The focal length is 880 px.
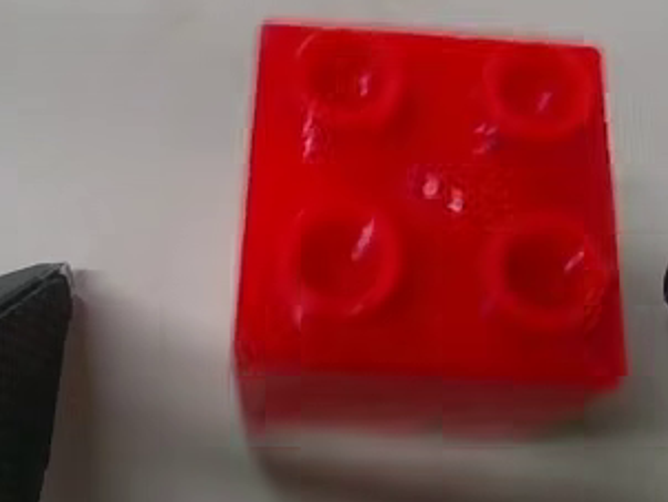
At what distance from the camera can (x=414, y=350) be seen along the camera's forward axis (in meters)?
0.07

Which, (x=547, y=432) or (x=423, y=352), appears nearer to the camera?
(x=423, y=352)

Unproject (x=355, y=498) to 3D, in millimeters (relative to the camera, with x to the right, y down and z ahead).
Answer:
(2, 27, 97)

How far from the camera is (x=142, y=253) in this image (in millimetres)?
103

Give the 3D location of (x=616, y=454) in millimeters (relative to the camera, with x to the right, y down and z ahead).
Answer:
(31, 22, 99)

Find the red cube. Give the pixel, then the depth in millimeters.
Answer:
(434, 228), 78 millimeters

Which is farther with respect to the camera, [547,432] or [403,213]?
[547,432]

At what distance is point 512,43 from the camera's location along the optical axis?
8.3cm

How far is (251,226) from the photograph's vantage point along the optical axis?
0.257 ft

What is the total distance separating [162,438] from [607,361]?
1.91 inches

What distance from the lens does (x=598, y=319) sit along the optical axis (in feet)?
0.25

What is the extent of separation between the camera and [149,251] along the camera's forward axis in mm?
103

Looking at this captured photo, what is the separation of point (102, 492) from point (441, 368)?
0.141 feet

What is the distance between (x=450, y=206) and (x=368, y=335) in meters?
0.01

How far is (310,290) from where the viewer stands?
2.95 inches

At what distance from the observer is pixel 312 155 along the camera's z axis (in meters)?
0.08
